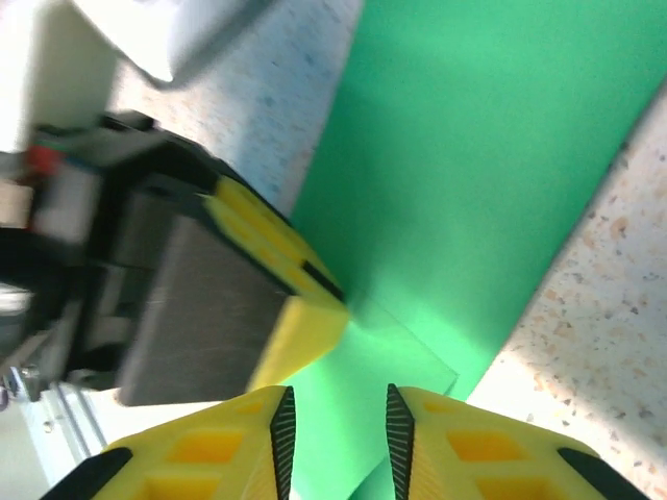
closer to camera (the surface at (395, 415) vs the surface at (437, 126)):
surface at (395, 415)
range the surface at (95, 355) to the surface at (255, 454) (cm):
7.6
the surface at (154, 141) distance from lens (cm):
12.0
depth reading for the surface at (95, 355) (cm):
11.3
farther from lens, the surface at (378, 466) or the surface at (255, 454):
surface at (378, 466)
